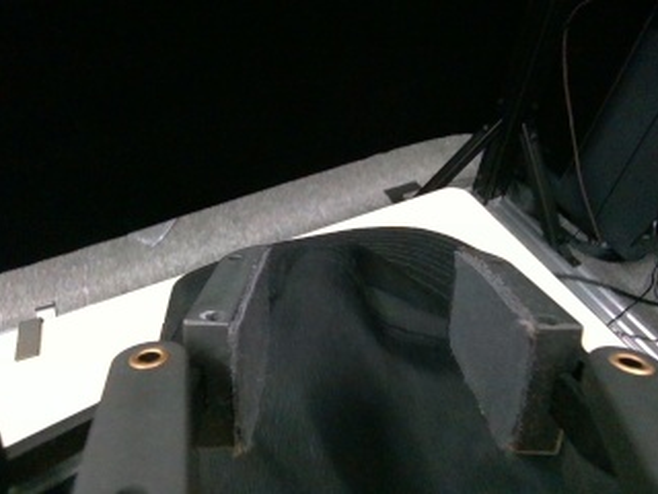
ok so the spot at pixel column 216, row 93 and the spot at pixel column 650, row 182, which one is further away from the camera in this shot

The spot at pixel column 650, row 182

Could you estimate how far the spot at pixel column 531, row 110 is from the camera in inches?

52.2 inches

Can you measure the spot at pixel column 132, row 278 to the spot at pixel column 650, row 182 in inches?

53.7 inches

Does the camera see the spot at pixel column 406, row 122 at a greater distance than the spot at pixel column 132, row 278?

Yes

